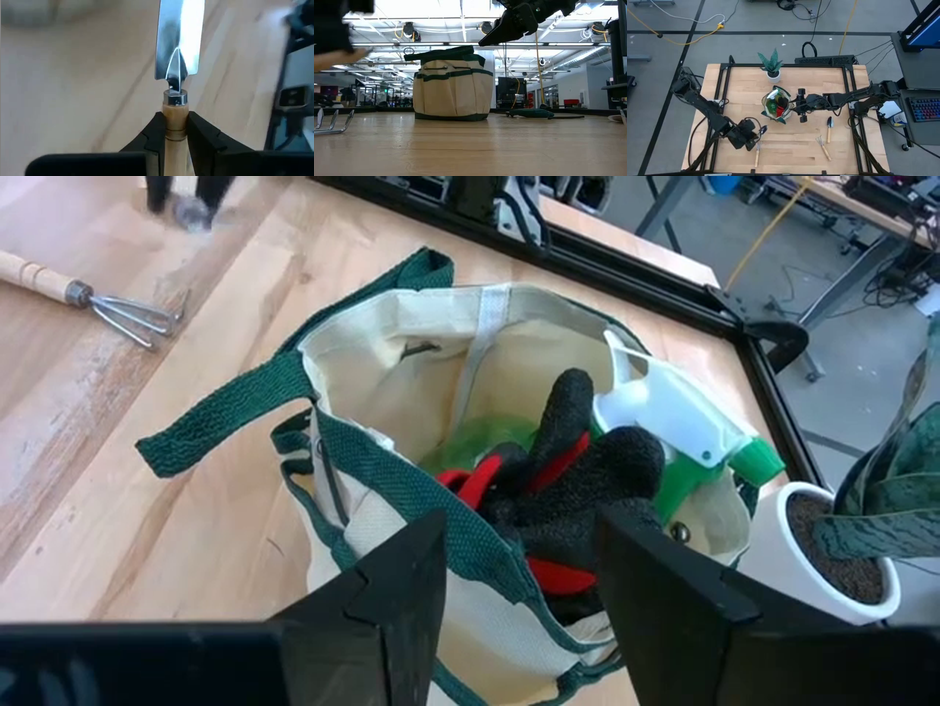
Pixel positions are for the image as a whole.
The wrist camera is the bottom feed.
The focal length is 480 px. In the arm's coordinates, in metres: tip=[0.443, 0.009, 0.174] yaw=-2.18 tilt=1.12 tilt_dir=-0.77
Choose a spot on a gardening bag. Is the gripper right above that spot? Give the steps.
Gardening bag: at (427, 441)
Spot straight below the gripper: (459, 605)
Gap right in the image ~ -0.006 m
Gap up in the image ~ 0.099 m
Image right, in the arm's axes = (cos(yaw), sin(yaw)) = (cos(-2.18), sin(-2.18)) = (-0.572, -0.820)
Image up, in the arm's axes = (-sin(yaw), cos(yaw)) = (0.820, -0.572)
Move = gap right * image right + gap up * image up = -0.006 * (-0.572, -0.820) + 0.099 * (0.820, -0.572) = (0.085, -0.052) m
Target = tip + move = (0.443, 0.009) + (0.085, -0.052) = (0.528, -0.043) m
Distance to move = sqrt(0.085**2 + (-0.052)**2) = 0.100 m
Lined up (within 0.02 m)? 0.100 >= 0.02, so no
